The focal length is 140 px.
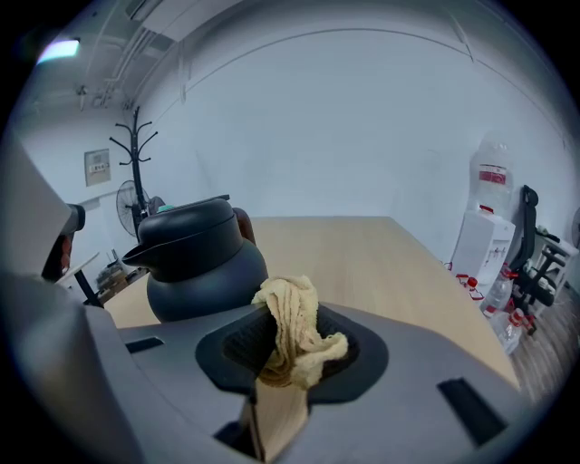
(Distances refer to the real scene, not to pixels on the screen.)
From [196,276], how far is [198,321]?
42mm

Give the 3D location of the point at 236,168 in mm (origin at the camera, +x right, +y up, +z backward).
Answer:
(-451, 526, -1020)

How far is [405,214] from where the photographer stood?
0.757 metres

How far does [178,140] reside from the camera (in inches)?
42.77

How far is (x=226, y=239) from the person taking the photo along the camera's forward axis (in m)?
0.111

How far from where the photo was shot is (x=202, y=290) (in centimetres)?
9.3

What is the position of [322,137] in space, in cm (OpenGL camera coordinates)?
(19.0, 60.4, -76.1)

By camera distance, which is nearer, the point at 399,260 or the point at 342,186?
the point at 399,260

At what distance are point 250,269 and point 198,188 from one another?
4.975 feet

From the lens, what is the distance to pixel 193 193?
1273mm

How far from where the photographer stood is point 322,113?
69.9 centimetres

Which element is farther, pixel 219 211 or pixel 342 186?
pixel 342 186

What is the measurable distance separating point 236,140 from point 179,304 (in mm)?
1211

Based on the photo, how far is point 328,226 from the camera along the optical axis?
734 millimetres

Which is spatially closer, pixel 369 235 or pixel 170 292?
pixel 170 292

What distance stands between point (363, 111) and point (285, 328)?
3.456ft

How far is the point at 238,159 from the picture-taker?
98.9 centimetres

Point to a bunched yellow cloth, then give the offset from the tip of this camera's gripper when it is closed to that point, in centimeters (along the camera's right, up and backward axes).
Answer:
(292,320), offset (0.7, -1.4, 1.3)
